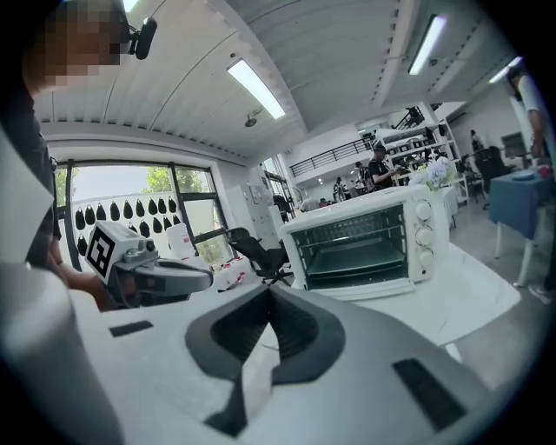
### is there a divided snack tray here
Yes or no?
no

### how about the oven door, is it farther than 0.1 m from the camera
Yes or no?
yes

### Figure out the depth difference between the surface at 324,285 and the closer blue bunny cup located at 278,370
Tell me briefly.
I can't see the blue bunny cup here.

